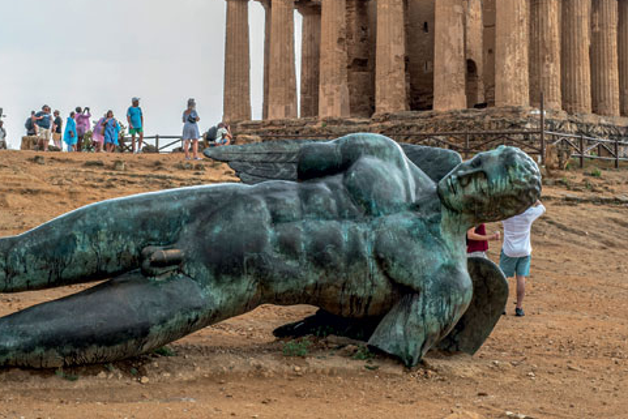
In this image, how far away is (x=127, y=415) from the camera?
5959 millimetres

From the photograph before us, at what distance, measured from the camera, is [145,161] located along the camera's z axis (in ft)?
73.3

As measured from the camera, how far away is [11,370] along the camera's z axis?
6634 mm

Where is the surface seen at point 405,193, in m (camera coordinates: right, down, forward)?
(0.67, -0.12, 7.55)

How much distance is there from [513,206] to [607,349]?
2.79m

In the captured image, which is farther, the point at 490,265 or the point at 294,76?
the point at 294,76

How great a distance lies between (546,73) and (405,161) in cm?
2701

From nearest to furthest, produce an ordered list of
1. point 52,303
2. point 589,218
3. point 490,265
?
point 52,303, point 490,265, point 589,218

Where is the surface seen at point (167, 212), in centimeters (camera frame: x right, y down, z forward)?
(-102, 2, 698)

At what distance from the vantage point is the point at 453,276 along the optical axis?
7.31 m

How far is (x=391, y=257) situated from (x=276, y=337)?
1.72 m

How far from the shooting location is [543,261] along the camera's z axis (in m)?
16.4

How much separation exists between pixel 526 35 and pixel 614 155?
17.0 feet

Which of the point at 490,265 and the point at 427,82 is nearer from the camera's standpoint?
the point at 490,265

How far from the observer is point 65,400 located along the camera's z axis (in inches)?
246

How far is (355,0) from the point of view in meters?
39.3

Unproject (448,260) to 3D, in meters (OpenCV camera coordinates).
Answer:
(0.96, 0.36, 7.36)

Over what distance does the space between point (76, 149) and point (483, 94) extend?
15.3 meters

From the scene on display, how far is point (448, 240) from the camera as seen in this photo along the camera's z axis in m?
7.47

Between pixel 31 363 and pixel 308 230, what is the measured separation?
6.85 ft

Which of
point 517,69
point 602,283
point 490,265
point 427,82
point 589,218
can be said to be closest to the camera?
point 490,265

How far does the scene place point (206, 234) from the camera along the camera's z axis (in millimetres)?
6922

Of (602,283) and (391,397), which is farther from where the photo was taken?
(602,283)
